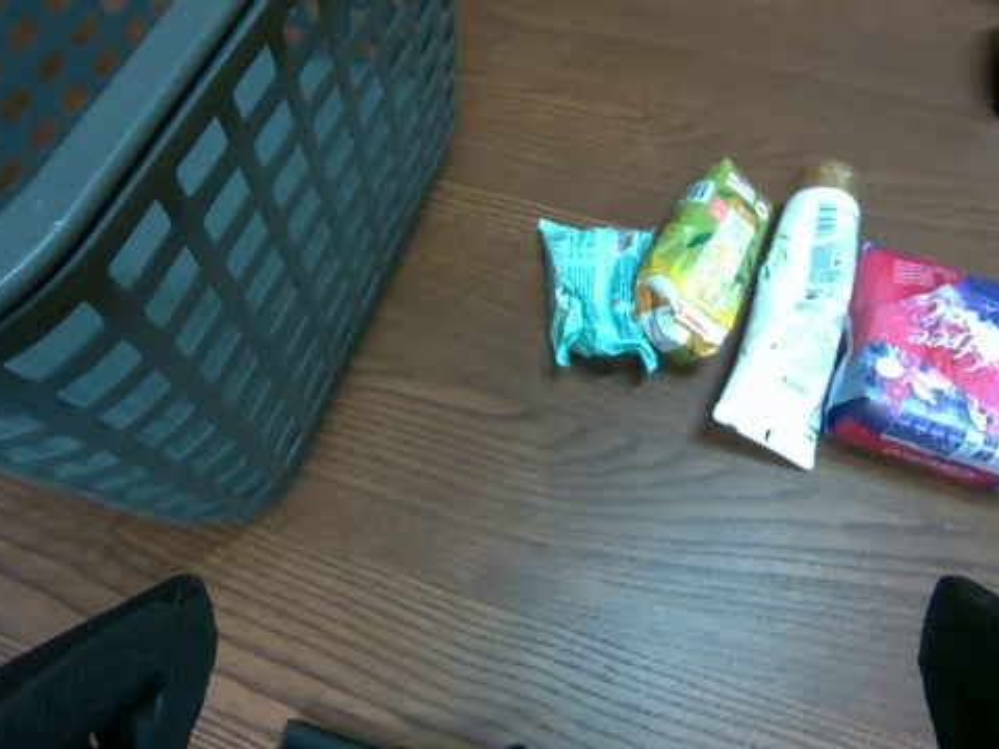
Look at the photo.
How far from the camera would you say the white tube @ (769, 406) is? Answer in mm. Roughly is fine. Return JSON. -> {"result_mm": 406}
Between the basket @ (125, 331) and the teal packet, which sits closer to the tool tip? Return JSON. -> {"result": "basket"}
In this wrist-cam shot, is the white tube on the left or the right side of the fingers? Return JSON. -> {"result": "right"}
